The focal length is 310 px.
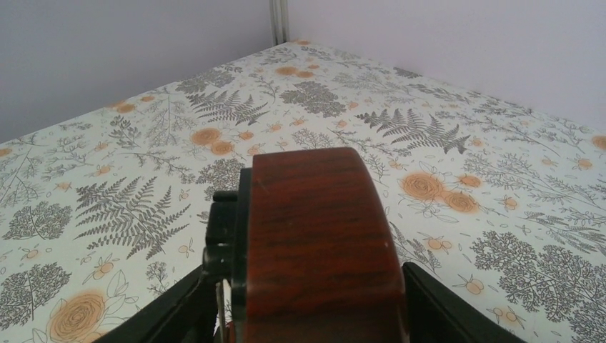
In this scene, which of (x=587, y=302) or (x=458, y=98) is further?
(x=458, y=98)

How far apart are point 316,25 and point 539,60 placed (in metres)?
0.432

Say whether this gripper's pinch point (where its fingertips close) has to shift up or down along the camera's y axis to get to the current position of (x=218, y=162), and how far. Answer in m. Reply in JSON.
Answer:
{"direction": "up", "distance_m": 0.048}

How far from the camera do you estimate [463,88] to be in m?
0.511

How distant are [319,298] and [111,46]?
62.0 centimetres

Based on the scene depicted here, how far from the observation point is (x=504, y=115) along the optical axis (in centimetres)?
44.5

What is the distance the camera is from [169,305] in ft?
0.225

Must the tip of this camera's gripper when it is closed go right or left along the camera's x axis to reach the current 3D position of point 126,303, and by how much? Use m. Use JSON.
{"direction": "left", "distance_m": 0.147}

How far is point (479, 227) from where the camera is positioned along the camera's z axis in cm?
29.5

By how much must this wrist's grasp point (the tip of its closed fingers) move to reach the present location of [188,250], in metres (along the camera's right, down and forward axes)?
(-0.110, 0.037, 0.191)

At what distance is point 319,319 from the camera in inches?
2.40

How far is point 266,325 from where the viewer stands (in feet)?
0.198

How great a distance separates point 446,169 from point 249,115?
0.935 feet

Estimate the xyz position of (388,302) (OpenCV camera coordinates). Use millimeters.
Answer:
(17, 26, 62)

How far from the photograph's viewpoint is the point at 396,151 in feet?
1.272

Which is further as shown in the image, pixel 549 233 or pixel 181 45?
pixel 181 45

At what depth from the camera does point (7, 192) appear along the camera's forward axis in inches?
13.93

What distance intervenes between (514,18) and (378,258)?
0.505 metres

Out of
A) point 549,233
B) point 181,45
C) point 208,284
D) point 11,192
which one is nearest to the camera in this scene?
point 208,284

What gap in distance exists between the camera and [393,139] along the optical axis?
1.337ft

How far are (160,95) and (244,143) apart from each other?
0.226m

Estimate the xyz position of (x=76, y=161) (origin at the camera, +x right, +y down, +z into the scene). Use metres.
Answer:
(-0.297, -0.017, 0.395)

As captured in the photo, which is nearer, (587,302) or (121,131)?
(587,302)

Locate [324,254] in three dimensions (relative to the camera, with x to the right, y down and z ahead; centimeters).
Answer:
(0.4, 1.7, 6.4)

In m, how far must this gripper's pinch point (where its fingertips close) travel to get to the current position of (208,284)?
0.032

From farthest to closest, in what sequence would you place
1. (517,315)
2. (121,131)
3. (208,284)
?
1. (121,131)
2. (517,315)
3. (208,284)

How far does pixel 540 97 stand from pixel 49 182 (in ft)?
2.184
